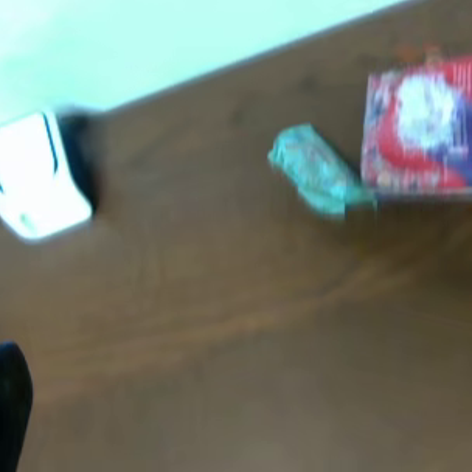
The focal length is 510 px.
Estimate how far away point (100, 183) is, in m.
0.60
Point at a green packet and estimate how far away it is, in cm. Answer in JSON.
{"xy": [301, 156], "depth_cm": 50.6}
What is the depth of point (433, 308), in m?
0.43
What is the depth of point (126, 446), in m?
0.43
